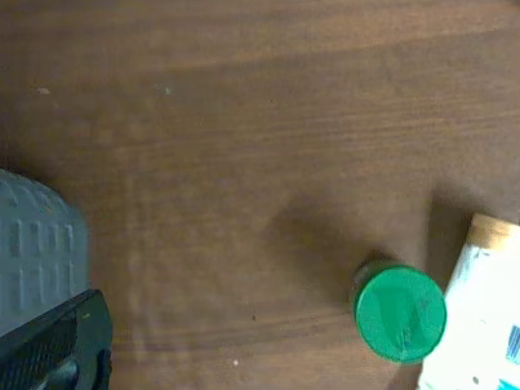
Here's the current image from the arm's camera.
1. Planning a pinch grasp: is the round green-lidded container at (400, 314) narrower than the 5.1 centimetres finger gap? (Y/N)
N
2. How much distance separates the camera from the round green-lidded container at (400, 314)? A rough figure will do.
Maybe 0.30 metres.
